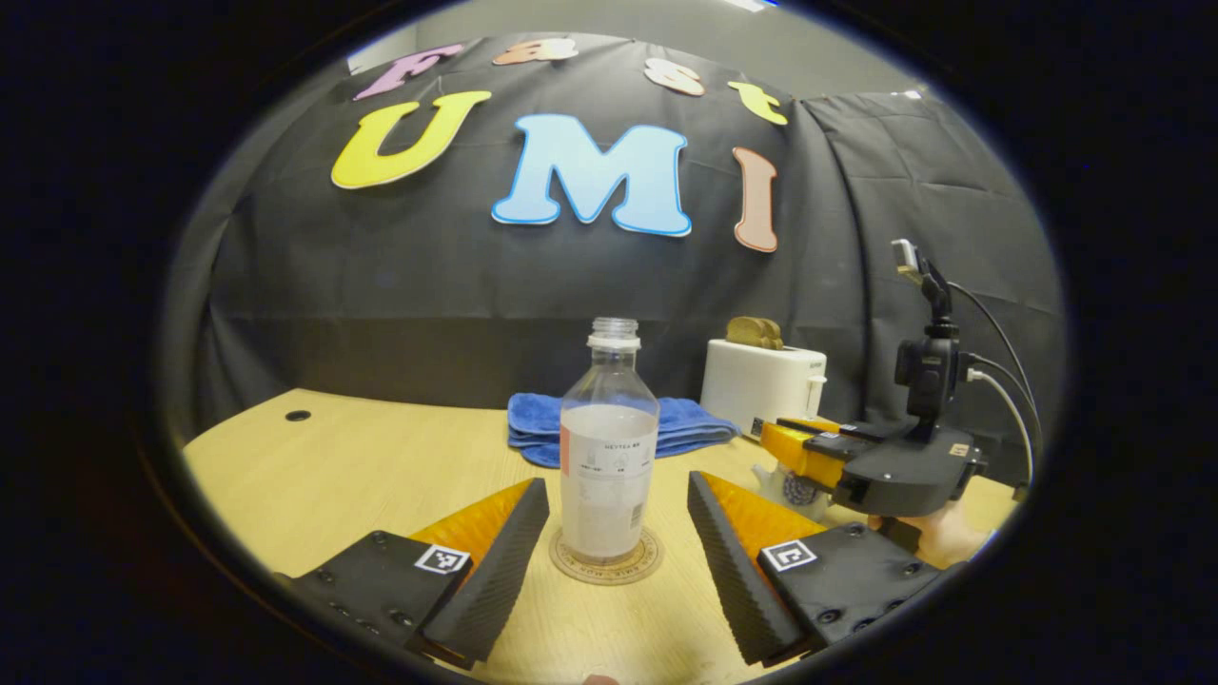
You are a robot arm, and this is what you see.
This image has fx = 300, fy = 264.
true distance the bottle at x=611, y=407 to the round coaster at x=632, y=569 - 15.6 cm
breadth of the bottle at x=611, y=407 - 5.7 cm
the blue towel at x=691, y=429 camera depth - 43.2 cm
